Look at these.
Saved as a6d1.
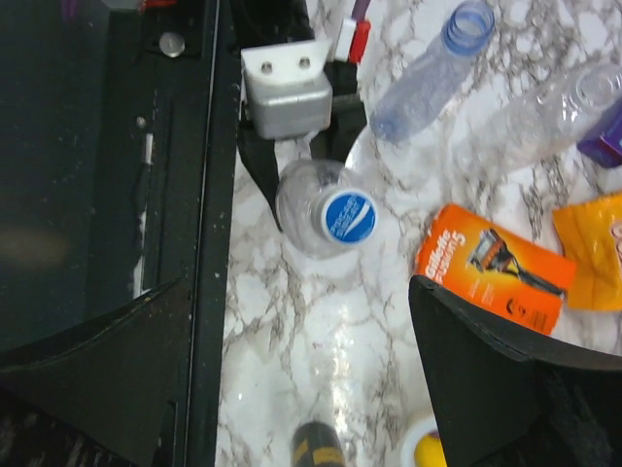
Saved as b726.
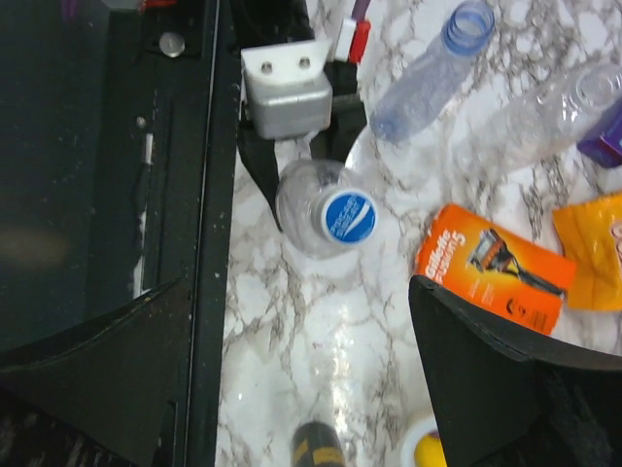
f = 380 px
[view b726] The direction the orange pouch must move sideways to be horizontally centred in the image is left.
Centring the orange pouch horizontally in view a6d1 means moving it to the left.
